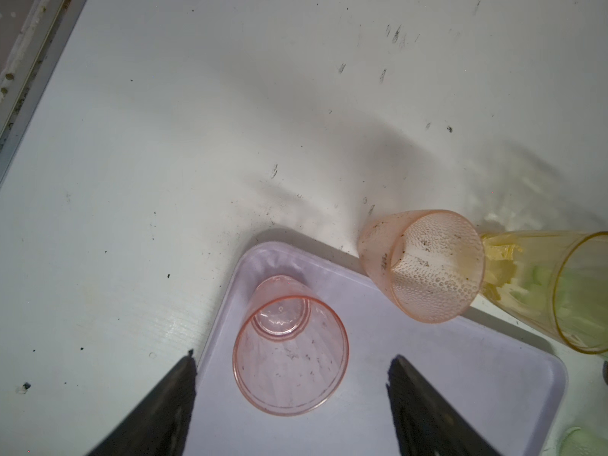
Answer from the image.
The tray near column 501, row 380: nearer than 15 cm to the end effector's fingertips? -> no
